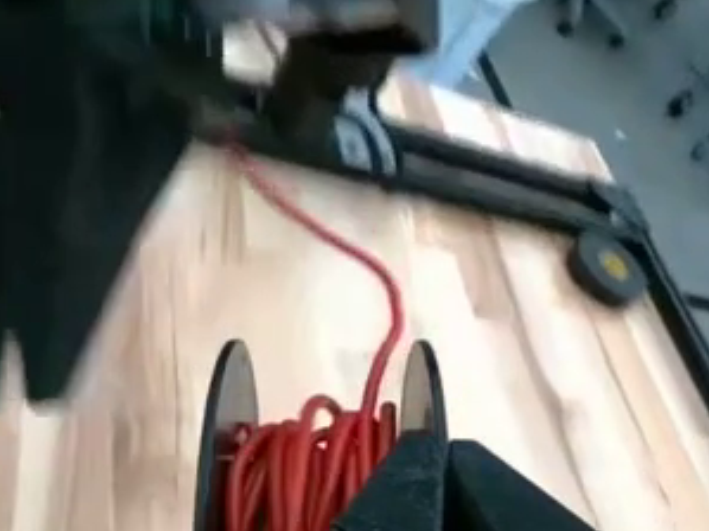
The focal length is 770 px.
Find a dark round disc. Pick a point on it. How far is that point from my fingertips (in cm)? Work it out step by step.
Where the fingertips would meet: at (445, 467), depth ≈ 10.9 cm
Dark round disc: at (608, 273), depth ≈ 67.6 cm
Ahead = object depth − fingertip depth = 67.6 − 10.9 = 56.7 cm
Right of the fingertips ≈ 19.9 cm
Down from the fingertips ≈ -7.4 cm
Total distance = √(ahead² + right² + down²) = √(56.7² + 19.9² + (-7.4)²) = 60.5 cm
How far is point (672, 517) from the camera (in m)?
0.546
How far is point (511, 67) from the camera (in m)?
2.829
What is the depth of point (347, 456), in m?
0.119
